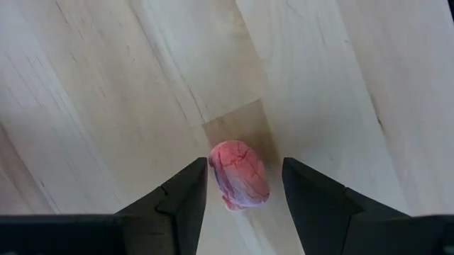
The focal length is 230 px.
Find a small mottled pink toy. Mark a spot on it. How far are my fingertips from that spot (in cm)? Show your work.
Where the fingertips would meet: pixel (249, 169), depth ≈ 11.0 cm
Small mottled pink toy: pixel (235, 162), depth ≈ 9.5 cm
Forward = object depth − fingertip depth = 9.5 − 11.0 = -1.5 cm
Right of the fingertips ≈ -0.7 cm
Down from the fingertips ≈ -0.5 cm
Distance = √(forward² + right² + down²) = √((-1.5)² + (-0.7)² + (-0.5)²) = 1.7 cm
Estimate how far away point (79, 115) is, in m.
0.11
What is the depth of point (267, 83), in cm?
11.1
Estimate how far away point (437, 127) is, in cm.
12.0
